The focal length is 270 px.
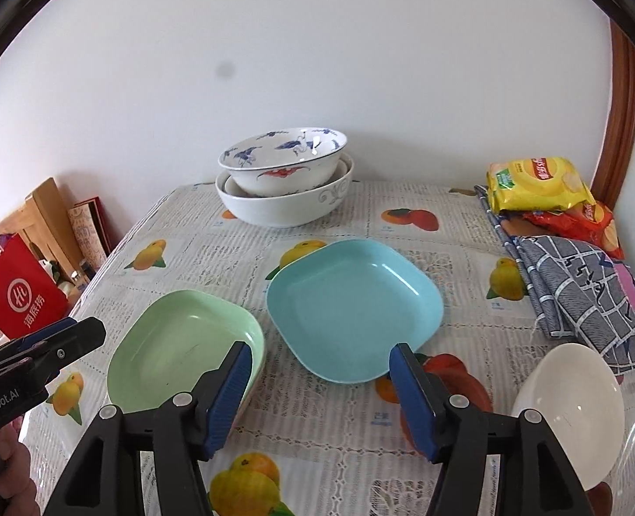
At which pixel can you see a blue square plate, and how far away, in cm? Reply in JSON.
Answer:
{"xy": [351, 300], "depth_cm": 26.1}

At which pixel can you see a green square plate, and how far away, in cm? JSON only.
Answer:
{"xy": [180, 344], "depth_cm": 23.0}

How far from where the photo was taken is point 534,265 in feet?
0.787

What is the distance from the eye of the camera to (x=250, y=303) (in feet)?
0.903

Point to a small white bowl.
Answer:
(574, 405)

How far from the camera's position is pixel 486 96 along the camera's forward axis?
33.9 cm

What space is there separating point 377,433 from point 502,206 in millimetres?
356

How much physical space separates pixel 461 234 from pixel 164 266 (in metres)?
0.418

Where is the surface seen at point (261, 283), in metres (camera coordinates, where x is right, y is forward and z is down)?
(-0.063, 0.294, 0.028)

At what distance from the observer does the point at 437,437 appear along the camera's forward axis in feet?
0.194

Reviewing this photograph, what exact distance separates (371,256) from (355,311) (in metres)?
0.067

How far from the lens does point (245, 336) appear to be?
0.739ft

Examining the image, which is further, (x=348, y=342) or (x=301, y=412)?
(x=348, y=342)

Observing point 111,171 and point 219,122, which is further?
point 111,171

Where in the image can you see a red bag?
(22, 300)

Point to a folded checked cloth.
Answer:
[578,291]

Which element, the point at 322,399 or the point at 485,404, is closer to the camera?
the point at 485,404

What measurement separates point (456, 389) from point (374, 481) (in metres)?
0.092

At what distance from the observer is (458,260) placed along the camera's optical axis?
0.291m

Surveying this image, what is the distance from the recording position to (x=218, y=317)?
9.54 inches

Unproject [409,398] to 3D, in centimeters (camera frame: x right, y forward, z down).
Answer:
(3.3, 8.2, 4.9)

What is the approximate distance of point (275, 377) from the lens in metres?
0.212
